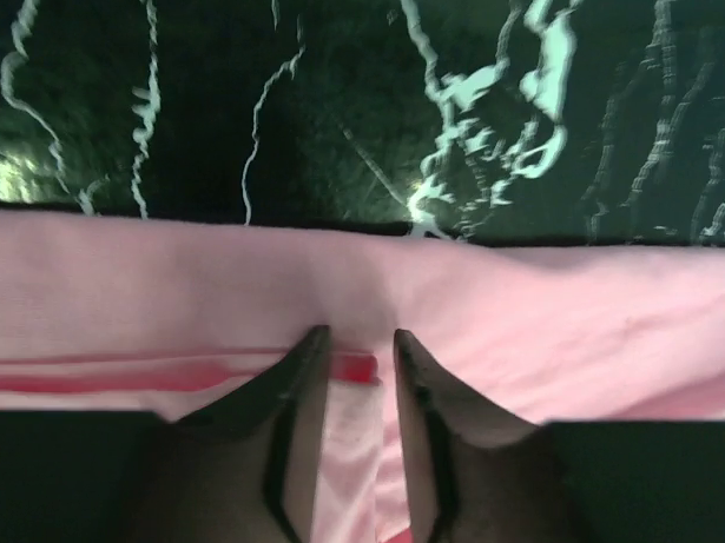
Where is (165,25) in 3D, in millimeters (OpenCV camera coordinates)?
(-46, -57, 107)

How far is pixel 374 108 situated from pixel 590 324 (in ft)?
0.439

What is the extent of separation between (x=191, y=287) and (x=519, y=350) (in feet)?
0.426

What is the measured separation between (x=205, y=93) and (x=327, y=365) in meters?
0.074

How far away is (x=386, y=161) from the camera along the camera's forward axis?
0.458ft

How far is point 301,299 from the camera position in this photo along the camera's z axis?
0.469 ft

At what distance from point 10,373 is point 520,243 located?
0.166m

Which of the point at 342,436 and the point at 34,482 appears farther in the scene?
the point at 342,436

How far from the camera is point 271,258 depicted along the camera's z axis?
0.444 feet

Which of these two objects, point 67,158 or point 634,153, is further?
point 634,153

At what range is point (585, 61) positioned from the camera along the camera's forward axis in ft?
0.500

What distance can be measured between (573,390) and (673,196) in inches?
3.78

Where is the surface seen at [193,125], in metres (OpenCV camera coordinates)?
(-0.043, -0.037, 0.117)

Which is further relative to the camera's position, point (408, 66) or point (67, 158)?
point (408, 66)

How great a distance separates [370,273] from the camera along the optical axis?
148mm

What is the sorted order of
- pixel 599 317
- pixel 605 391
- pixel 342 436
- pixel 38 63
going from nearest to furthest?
pixel 38 63, pixel 342 436, pixel 599 317, pixel 605 391

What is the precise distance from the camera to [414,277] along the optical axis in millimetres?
153

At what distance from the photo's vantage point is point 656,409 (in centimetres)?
24.3

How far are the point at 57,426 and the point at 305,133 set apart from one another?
0.106 meters

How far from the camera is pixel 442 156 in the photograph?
146mm

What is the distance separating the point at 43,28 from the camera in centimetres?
9.9

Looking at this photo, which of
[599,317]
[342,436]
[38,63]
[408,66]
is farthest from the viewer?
[599,317]

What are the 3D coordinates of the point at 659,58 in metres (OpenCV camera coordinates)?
(0.107, -0.077, 0.164)
